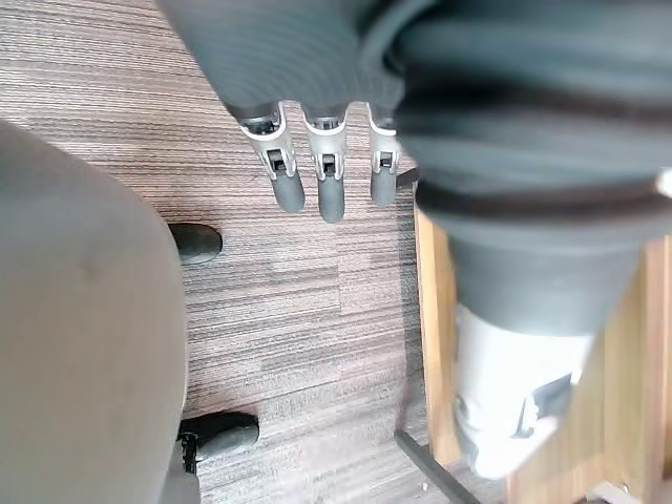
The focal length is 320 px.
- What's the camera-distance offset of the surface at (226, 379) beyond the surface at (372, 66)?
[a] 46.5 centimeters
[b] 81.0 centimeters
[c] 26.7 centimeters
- a
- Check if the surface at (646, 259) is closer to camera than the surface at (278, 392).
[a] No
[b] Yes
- b
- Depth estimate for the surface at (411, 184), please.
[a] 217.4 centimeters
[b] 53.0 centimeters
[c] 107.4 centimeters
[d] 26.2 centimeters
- b
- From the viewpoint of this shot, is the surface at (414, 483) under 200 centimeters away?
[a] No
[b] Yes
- b
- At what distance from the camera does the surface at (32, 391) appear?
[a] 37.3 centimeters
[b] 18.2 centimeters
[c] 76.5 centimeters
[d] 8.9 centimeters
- d
